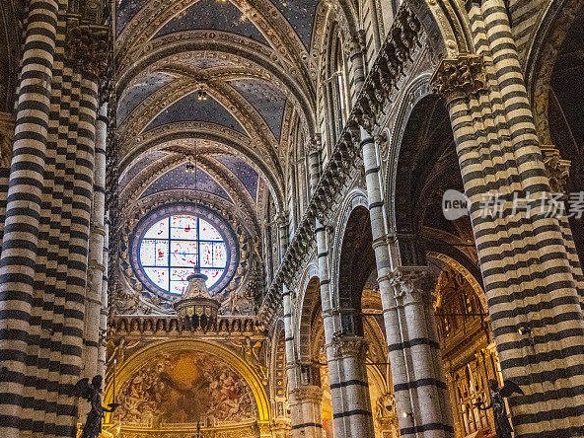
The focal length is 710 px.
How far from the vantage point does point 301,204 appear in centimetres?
2471

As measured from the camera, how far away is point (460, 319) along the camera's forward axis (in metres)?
26.7

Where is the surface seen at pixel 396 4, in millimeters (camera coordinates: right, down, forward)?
(2457, -5070, 16857)

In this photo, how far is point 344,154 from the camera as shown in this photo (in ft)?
62.6

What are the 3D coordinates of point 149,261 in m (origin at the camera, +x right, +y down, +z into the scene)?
(-6.41, 1.93, 31.90)

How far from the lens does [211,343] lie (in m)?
30.0

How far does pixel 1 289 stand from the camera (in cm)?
942

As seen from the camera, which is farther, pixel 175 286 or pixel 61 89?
pixel 175 286

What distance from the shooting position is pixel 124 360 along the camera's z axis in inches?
1131

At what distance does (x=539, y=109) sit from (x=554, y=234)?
320 cm

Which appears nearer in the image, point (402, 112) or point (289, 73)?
point (402, 112)

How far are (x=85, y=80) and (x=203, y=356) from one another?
19757mm

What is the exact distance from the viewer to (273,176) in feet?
91.2

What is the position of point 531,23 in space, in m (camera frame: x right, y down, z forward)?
(4.35, -3.57, 13.09)

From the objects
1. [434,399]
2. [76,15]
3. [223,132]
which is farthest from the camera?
[223,132]

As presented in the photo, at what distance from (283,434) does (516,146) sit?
20.1 m

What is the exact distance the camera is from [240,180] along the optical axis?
105 feet

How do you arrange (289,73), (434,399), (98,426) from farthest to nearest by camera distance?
(289,73), (434,399), (98,426)

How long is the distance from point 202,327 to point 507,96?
20007 mm

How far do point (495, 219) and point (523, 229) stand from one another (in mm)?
470

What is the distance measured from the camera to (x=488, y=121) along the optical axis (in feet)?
40.5

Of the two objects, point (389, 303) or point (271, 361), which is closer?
point (389, 303)

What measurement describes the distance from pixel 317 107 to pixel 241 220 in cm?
1134
